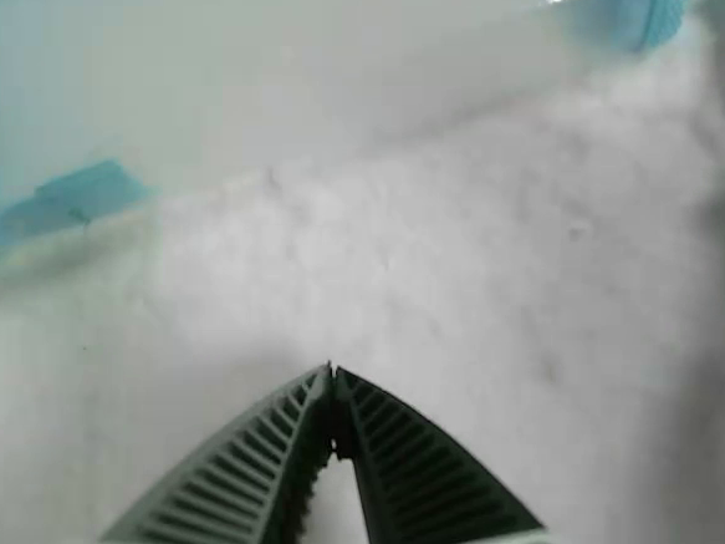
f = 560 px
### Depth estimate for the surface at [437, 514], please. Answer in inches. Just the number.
3.5

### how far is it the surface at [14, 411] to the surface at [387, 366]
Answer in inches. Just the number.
4.3

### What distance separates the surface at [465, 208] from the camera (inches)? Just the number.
6.0

